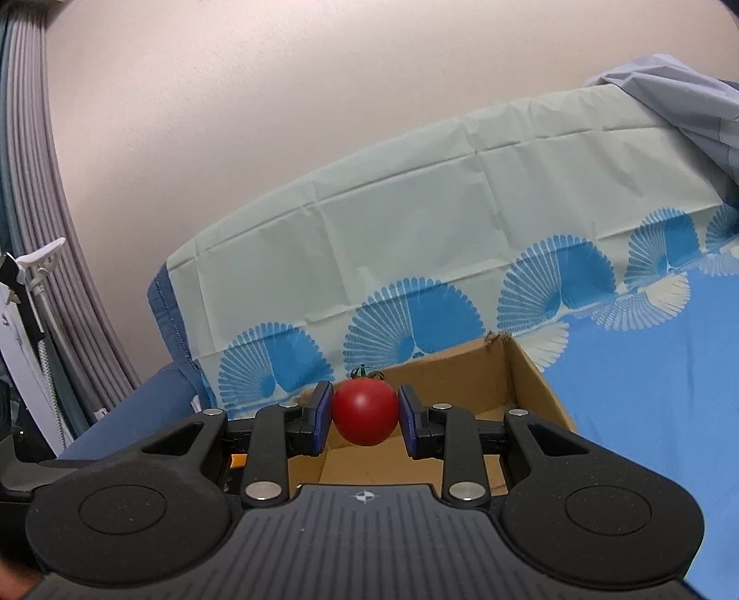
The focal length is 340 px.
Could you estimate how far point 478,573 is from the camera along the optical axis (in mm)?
36

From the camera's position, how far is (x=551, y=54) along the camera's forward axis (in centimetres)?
61.1

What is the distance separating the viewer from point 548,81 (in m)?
0.637

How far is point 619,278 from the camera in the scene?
0.550 m

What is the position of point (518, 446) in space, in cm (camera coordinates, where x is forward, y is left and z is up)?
(7.3, -3.7, -3.3)

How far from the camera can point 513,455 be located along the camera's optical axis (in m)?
0.077

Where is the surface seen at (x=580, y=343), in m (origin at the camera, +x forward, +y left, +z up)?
(0.483, -0.351, -0.055)

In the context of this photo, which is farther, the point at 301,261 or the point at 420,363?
the point at 301,261

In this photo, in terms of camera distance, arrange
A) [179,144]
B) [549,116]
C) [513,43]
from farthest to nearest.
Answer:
1. [179,144]
2. [513,43]
3. [549,116]

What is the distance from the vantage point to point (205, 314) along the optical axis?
27.61 inches

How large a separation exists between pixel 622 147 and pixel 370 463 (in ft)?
2.514

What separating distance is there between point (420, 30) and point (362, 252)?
0.608m

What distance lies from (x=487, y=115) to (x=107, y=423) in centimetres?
95.3

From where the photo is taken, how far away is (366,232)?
63.3cm

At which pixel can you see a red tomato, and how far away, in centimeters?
(365, 412), 12.8 centimeters

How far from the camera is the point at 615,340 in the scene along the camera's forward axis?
1.444 ft

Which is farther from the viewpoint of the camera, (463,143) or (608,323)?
(463,143)

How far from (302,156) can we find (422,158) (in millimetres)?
322
